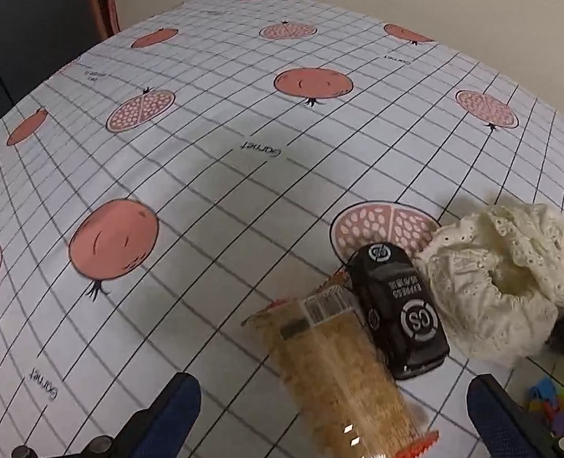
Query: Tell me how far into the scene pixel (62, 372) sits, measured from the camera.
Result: 14.8 cm
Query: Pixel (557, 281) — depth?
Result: 11.5 cm
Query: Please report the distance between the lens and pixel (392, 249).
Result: 15.4 cm
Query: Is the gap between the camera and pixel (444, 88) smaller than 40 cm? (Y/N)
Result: Y
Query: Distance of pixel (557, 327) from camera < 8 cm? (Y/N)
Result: N
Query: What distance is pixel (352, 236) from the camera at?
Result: 18.6 cm
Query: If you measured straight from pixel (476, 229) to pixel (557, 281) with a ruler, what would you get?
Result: 5.6 cm
